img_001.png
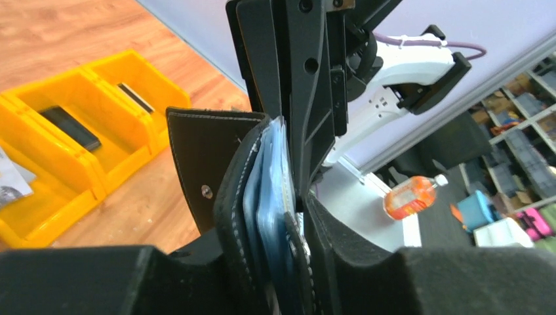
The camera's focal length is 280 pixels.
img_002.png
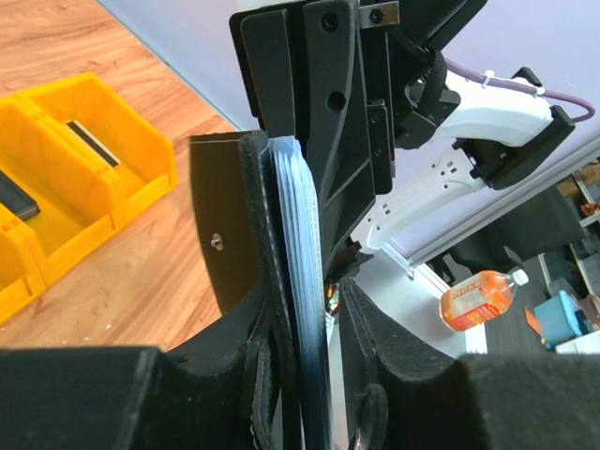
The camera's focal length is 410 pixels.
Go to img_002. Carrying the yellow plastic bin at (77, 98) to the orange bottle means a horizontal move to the right in the frame.
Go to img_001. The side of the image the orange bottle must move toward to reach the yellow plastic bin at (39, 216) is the left.
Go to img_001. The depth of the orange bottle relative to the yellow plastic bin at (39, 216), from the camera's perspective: farther.
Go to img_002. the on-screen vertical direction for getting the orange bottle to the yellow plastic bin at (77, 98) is up
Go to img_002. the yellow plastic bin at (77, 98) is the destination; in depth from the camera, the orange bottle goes closer
